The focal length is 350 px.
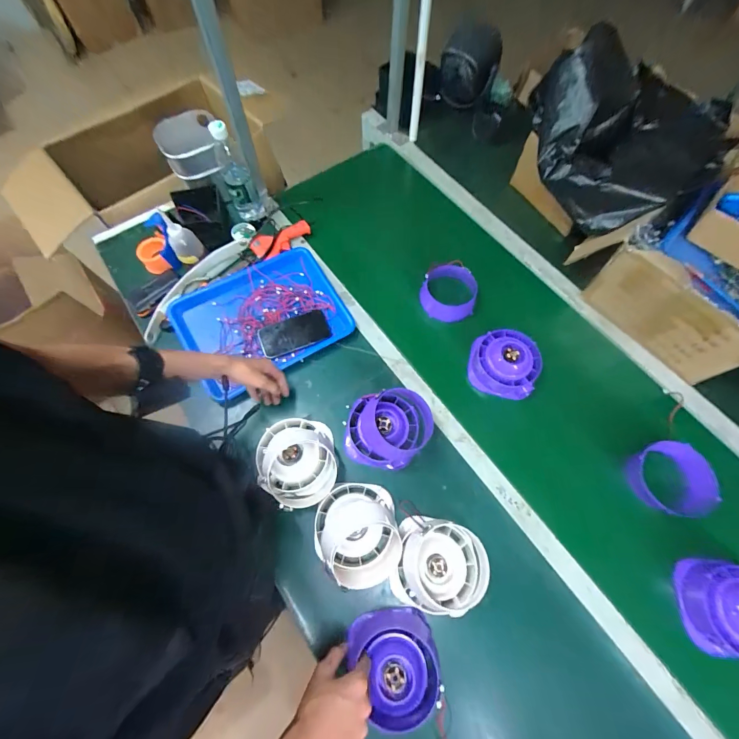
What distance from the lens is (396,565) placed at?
555mm

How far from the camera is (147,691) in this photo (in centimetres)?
23.0

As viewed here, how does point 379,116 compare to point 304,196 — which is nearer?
point 304,196

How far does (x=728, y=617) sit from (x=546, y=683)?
0.980 feet

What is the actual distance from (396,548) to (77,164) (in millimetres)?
1372

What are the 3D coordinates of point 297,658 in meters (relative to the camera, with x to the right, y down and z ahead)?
(-0.232, 0.934, 1.120)

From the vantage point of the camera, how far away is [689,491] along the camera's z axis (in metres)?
0.604

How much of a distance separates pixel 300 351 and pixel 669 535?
35.31 inches

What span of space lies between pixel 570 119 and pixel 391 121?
21.19 inches

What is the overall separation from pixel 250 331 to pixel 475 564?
0.608m

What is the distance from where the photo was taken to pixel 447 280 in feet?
2.552

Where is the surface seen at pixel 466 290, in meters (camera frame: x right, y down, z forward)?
(0.208, -0.169, 0.744)

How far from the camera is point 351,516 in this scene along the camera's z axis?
21.19 inches

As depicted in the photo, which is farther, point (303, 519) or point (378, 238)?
point (378, 238)

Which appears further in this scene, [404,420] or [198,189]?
[198,189]

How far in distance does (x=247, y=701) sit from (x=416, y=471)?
997 millimetres

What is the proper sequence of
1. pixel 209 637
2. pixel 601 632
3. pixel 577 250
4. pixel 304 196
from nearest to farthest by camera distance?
pixel 209 637
pixel 601 632
pixel 577 250
pixel 304 196

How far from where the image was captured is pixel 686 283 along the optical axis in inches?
23.80

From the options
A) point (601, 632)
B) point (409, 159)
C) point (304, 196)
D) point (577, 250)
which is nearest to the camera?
point (601, 632)

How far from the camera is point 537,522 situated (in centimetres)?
62.0

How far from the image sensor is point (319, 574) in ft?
2.022

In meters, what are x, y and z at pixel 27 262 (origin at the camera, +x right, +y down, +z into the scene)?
(-1.139, -0.357, 1.155)

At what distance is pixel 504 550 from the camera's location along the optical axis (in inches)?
24.91
